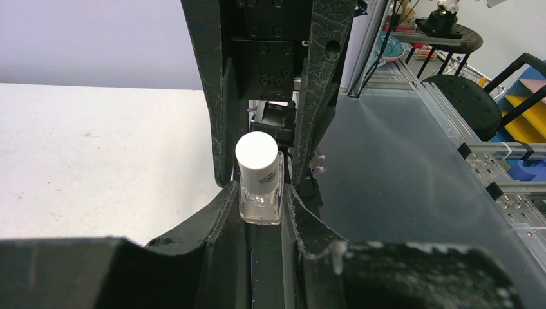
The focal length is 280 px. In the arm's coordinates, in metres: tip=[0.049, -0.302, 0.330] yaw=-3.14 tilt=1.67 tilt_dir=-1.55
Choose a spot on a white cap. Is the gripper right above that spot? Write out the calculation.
White cap: at (256, 158)
Going straight down, the gripper lands: below the picture
Error right in the picture ~ -0.004 m
Error up in the picture ~ -0.024 m (as if seen from straight overhead; perspective puts the point's pixel above the landing spot)
Picture right, in the arm's axes = (cos(yaw), sin(yaw)) = (cos(-3.14), sin(-3.14)) = (-1.000, -0.002)
Picture up, in the arm's axes = (-sin(yaw), cos(yaw)) = (0.002, -1.000)
Move = error right * picture right + error up * picture up = -0.004 * (-1.000, -0.002) + (-0.024) * (0.002, -1.000) = (0.004, 0.024) m
Goal = tip + move = (0.049, -0.302) + (0.004, 0.024) = (0.053, -0.278) m
Distance to move = sqrt(0.004**2 + 0.024**2) = 0.024 m
Lined up (within 0.02 m)? 0.024 >= 0.02, so no
